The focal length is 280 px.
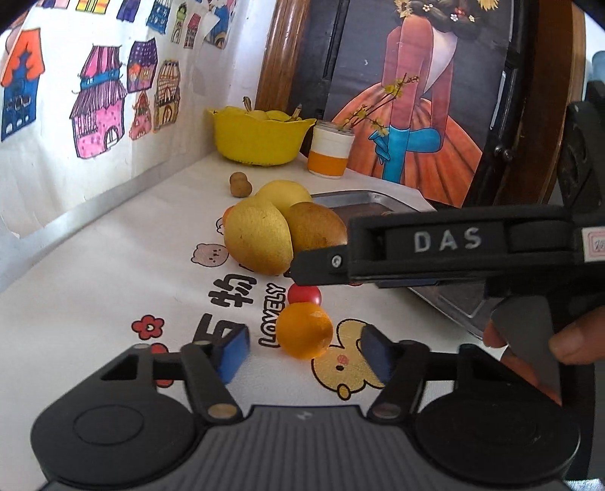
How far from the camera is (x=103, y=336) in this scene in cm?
13.3

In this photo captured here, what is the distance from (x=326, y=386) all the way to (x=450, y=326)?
0.432ft

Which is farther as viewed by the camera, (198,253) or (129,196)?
(129,196)

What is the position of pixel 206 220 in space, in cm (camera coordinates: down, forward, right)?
(-4.4, 28.7, -10.5)

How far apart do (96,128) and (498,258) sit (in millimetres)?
301

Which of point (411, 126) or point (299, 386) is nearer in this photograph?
point (299, 386)

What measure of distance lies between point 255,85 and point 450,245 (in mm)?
648

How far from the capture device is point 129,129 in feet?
0.77

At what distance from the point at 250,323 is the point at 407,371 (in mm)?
124

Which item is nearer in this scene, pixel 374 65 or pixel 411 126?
pixel 374 65

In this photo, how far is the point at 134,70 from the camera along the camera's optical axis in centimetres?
20.1

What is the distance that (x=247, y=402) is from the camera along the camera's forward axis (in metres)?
0.13

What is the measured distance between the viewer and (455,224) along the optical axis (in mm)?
73

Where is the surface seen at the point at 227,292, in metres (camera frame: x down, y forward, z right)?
(0.023, 0.200, -0.056)

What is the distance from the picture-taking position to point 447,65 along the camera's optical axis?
659 millimetres

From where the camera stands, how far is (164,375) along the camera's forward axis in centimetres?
7.9

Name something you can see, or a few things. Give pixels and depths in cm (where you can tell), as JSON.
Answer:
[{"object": "cherry tomato", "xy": [304, 295]}, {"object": "small orange", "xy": [304, 331], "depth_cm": 15.0}, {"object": "painting", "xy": [412, 94], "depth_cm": 72.9}]

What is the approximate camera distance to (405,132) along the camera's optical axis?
31.42 inches
